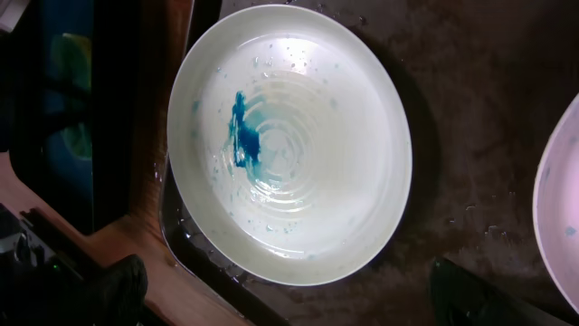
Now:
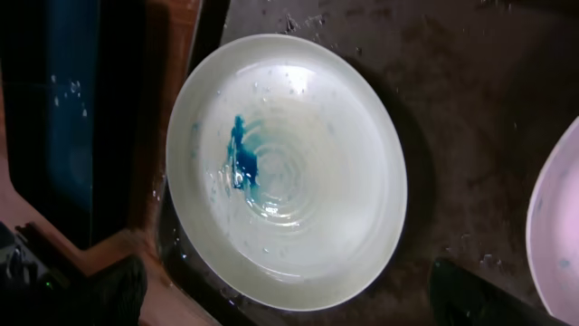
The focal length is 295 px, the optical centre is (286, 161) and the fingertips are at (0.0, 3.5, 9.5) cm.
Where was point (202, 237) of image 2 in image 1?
[205, 217]
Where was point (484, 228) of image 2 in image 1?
[489, 199]
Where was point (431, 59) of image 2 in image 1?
[438, 25]
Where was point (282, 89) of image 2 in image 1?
[284, 63]
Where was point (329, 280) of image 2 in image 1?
[333, 255]
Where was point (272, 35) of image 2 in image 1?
[273, 5]
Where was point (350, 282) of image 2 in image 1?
[353, 258]
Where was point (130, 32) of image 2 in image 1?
[126, 8]
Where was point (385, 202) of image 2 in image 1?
[388, 178]
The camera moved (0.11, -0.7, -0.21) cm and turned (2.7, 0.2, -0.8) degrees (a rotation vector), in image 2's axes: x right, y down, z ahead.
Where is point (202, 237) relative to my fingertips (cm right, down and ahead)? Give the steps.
Same point in image 1: (205, 217)
Lens distortion: small
With the camera's turn undone = (205, 217) rotated by (-2.7, -0.2, 0.8) degrees = (202, 230)
Shift in y = 230 - 237 = -7 px, too small to triangulate
Depth by eye: about 24.7 cm
Right of the camera = (x - centre x) * depth / focal length = (202 - 286) * 24.7 / 295 = -7.0 cm
Down from the camera = (y - centre y) * depth / focal length = (237 - 161) * 24.7 / 295 = 6.4 cm
Offset = (right, down, depth) - fingertips = (-7.0, 6.4, 24.7) - (0.0, 3.5, 9.5) = (-7.0, 2.9, 15.2) cm
Between the fingers? no
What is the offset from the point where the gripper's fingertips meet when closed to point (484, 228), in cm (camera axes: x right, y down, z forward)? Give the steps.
Same point in image 1: (489, 199)
Lens distortion: small
With the camera's turn undone = (489, 199) rotated by (-2.7, -0.2, 0.8) degrees = (488, 216)
Shift in y = 216 - 228 = -12 px
Pixels from centre = 216 - 161 = 55 px
Depth = (focal length * move down - pixels from centre * move ahead) / shift = (295 * (-0.7) - 55 * (-0.21)) / (-12) = (-206.5 - (-11.55)) / (-12) = -194.95 / (-12) = 16.2 cm
Right of the camera = (x - centre x) * depth / focal length = (484 - 286) * 16.2 / 295 = 10.9 cm
Down from the camera = (y - centre y) * depth / focal length = (228 - 161) * 16.2 / 295 = 3.7 cm
Offset = (right, down, depth) - fingertips = (10.9, 3.7, 16.2) - (0.0, 3.5, 9.5) = (10.9, 0.2, 6.7) cm
Between the fingers? no
